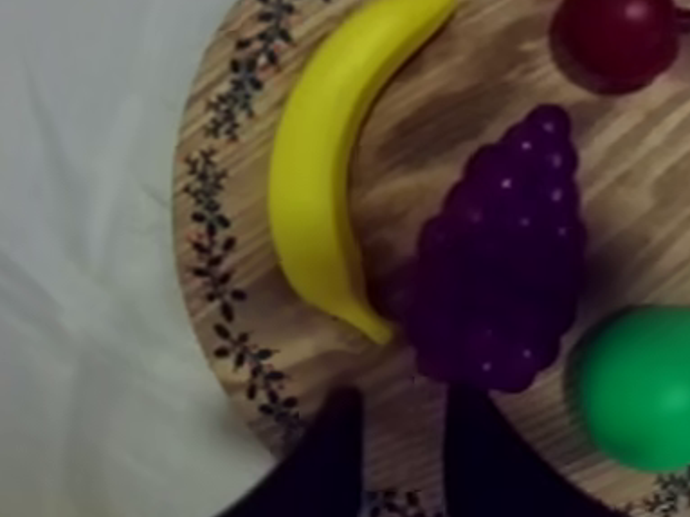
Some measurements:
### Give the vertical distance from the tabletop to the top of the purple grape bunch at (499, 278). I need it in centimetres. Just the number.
5.6

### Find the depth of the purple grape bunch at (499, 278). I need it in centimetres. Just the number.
25.1

